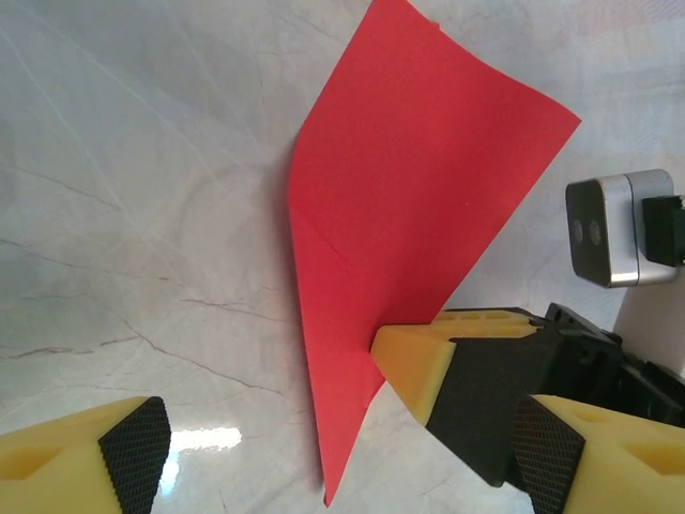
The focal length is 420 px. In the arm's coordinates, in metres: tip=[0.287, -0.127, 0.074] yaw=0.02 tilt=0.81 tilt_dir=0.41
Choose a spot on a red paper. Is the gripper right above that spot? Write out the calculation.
Red paper: at (422, 147)
Spot straight below the gripper: (211, 346)
Offset right in the image ≈ 0.095 m
Offset up in the image ≈ 0.065 m
Image right, in the arm's axes = (cos(yaw), sin(yaw)) = (cos(0.02), sin(0.02)) = (1.000, 0.020)
Image up, in the arm's axes = (-sin(yaw), cos(yaw)) = (-0.020, 1.000)
Move = offset right * image right + offset up * image up = 0.095 * (1.000, 0.020) + 0.065 * (-0.020, 1.000) = (0.094, 0.067) m
Goal = tip + move = (0.287, -0.127) + (0.094, 0.067) = (0.381, -0.060) m
Length of the move = sqrt(0.094^2 + 0.067^2) = 0.115 m
Lined up (within 0.02 m)? 0.115 >= 0.02, so no
